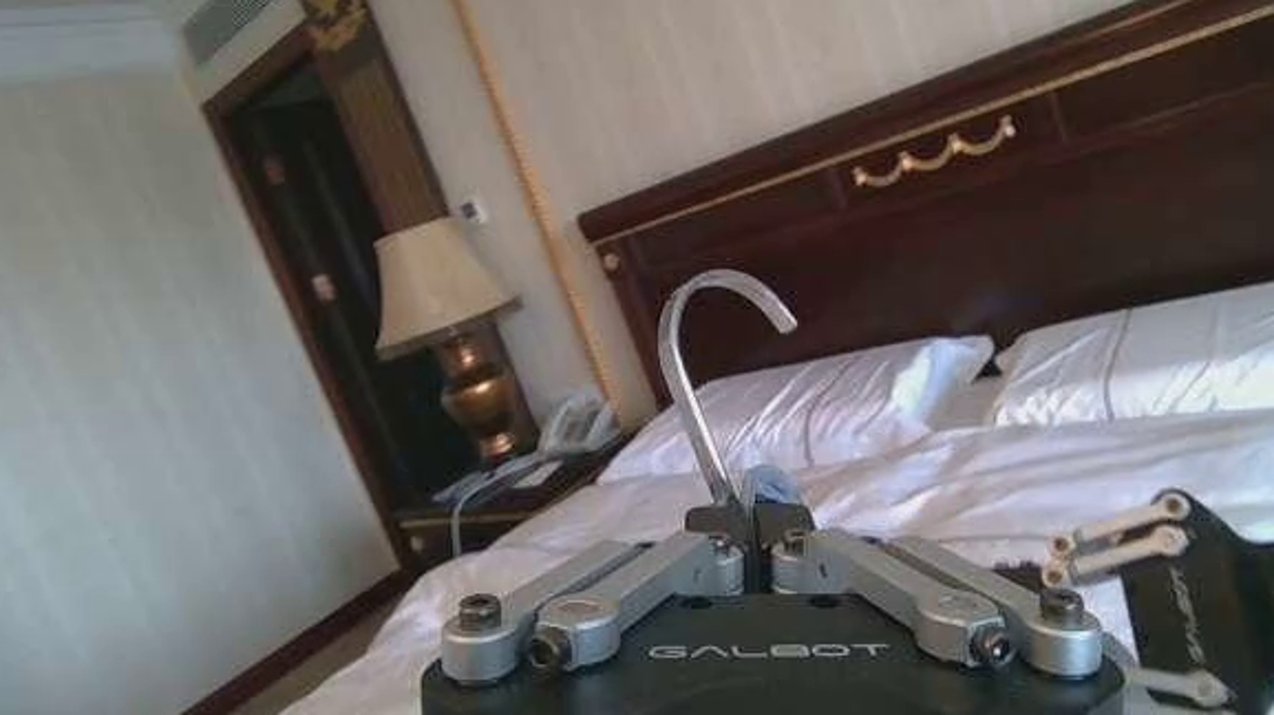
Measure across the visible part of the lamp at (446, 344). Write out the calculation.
Real size: about 59.6 cm
Edge pixels: (431, 221), (457, 422)
Size in the image = sqrt((457 - 431)^2 + (422 - 221)^2) = 203 px
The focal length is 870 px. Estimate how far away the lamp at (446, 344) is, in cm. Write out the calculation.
Depth = focal length * real size / size in the image = 870 * 59.6 / 203 = 255.4 cm
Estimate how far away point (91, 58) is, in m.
3.172
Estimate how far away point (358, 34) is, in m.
2.724
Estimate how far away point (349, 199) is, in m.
3.586
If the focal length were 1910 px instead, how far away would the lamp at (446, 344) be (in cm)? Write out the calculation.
Depth = focal length * real size / size in the image = 1910 * 59.6 / 203 = 560.8 cm
